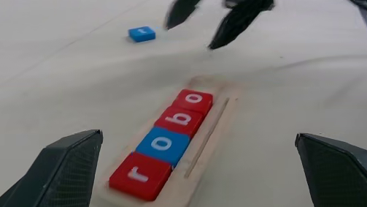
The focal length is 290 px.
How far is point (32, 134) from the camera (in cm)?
24.4
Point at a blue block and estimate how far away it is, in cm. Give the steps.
Pixel: (142, 33)
Edges: (128, 36), (155, 32)
Size in pixels = √((155 − 128)² + (36 − 32)²) = 27 px
Actual size ≈ 4.0 cm
Depth = focal length × actual size ÷ size in pixels = 290 × 4.0 ÷ 27 = 43.0 cm
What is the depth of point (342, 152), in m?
0.076
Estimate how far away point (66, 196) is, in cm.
7.0
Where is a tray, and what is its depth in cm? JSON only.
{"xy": [165, 205], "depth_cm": 17.6}
